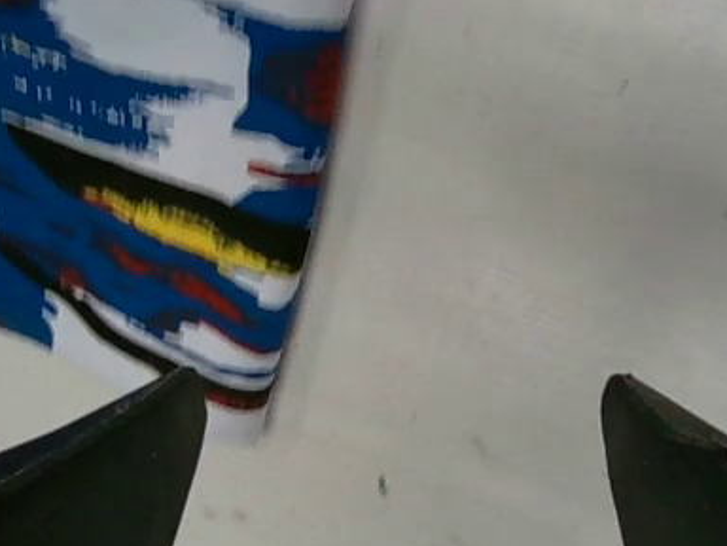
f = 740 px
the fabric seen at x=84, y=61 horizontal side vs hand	Left.
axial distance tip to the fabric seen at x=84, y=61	15.9 cm.
